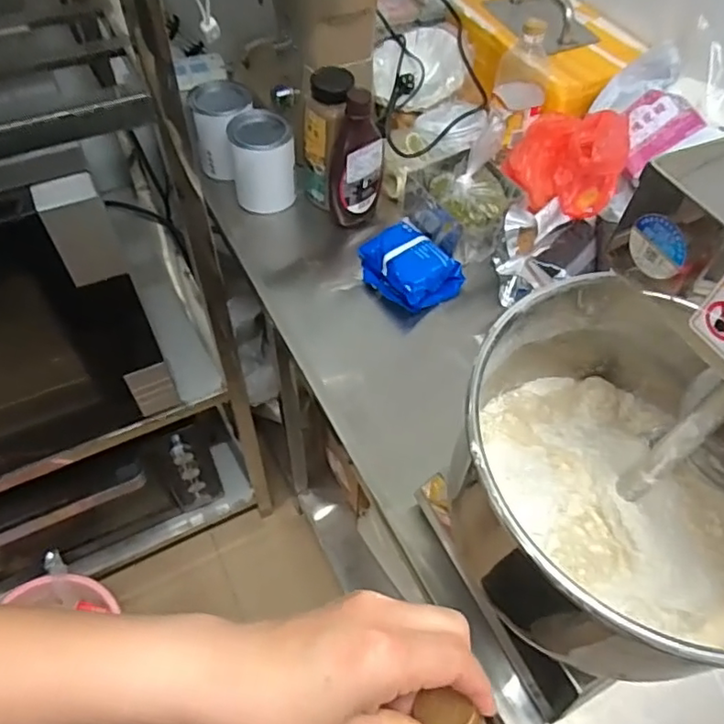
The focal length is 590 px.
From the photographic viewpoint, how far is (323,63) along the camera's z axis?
861mm

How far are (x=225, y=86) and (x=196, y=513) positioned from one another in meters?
0.950

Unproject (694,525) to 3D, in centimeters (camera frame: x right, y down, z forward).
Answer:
(29.9, 14.7, 53.1)

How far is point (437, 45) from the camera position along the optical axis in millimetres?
1015

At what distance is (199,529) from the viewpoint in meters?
1.420

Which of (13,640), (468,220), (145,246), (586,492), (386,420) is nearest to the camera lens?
(13,640)

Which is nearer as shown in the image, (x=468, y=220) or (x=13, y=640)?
(x=13, y=640)

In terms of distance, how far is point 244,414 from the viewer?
1.101 m

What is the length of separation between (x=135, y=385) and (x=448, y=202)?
533 millimetres

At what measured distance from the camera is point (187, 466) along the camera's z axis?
1169 millimetres

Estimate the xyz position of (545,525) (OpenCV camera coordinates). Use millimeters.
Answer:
(157, 139, 502)

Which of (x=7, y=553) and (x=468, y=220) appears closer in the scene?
(x=468, y=220)

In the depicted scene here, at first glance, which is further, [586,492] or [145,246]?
[145,246]

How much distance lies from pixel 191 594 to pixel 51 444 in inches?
29.47

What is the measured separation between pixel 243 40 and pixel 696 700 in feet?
4.156

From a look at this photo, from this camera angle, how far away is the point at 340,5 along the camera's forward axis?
816 millimetres

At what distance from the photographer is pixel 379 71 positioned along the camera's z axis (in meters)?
1.024

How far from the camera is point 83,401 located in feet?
3.016

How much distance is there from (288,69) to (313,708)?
98.9 centimetres

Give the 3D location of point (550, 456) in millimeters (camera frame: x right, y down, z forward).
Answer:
(177, 89, 554)

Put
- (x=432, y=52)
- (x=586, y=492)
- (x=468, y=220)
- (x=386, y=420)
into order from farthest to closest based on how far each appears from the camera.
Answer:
(x=432, y=52) > (x=468, y=220) > (x=386, y=420) > (x=586, y=492)

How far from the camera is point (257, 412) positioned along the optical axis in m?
1.335

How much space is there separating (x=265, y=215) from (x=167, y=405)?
0.355 m
